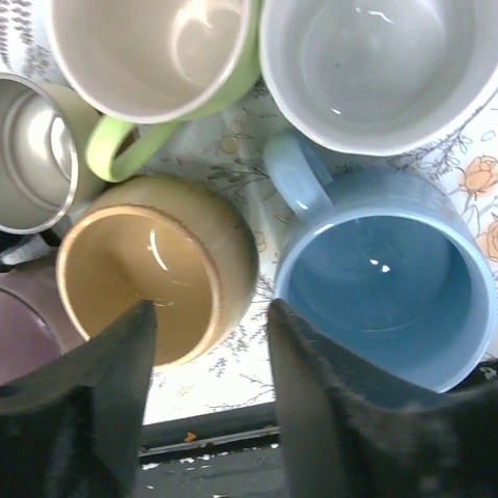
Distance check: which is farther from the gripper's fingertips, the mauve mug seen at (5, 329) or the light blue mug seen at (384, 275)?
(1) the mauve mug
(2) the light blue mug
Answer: (1)
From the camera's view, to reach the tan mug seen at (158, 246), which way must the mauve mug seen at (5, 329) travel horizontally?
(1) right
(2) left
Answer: (1)
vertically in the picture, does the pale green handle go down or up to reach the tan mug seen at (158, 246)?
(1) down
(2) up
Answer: (1)
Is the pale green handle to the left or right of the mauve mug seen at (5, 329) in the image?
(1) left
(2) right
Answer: (2)
